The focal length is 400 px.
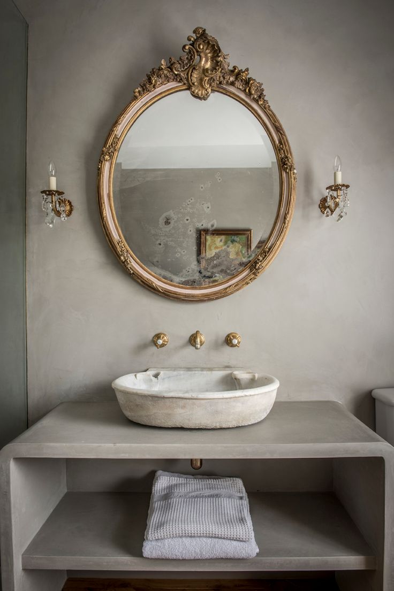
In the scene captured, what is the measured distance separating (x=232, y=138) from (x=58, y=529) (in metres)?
1.51

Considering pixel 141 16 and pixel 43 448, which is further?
pixel 141 16

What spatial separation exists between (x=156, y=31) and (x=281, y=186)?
30.6 inches

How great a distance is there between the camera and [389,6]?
157 cm

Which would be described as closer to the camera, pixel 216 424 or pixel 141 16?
pixel 216 424

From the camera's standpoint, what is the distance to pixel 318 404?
1507mm

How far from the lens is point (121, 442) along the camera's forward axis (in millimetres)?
1144

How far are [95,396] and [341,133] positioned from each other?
1.42 m

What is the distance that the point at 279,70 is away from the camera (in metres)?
1.57

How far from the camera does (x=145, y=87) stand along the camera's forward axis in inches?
59.6

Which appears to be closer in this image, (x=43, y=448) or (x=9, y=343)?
(x=43, y=448)

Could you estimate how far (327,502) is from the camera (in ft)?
4.85

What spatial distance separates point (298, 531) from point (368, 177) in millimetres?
1304

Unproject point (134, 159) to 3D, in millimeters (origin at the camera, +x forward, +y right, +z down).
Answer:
(1550, -241, -528)

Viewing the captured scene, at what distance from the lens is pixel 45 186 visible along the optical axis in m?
1.60

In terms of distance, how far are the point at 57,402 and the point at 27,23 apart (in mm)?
1502

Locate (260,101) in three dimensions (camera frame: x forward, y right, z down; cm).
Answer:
(153, 24, -74)

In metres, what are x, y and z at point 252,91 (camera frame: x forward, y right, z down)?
(1.52, 0.21, -0.77)

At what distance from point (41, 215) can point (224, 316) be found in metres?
0.83

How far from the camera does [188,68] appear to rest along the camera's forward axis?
4.95ft

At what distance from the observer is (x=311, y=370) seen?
1.58 metres
